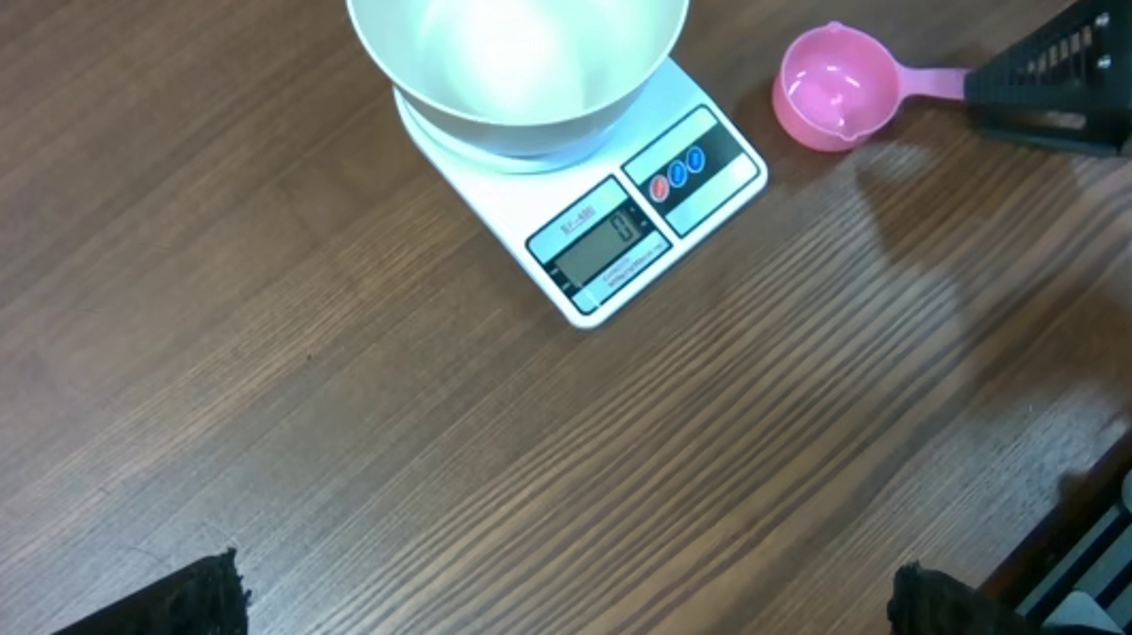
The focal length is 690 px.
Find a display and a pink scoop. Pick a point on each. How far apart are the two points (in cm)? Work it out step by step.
Display: at (606, 243), depth ≈ 39.3 cm
Pink scoop: at (843, 86), depth ≈ 41.9 cm
Gap across the image ≈ 17.7 cm
Depth gap = 41.9 - 39.3 = 2.6 cm
Total distance = √(gap across the image² + depth gap²) = √(17.7² + 2.6²) = 17.9 cm
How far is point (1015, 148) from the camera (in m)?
0.441
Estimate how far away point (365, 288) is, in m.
0.402
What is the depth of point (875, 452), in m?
0.397
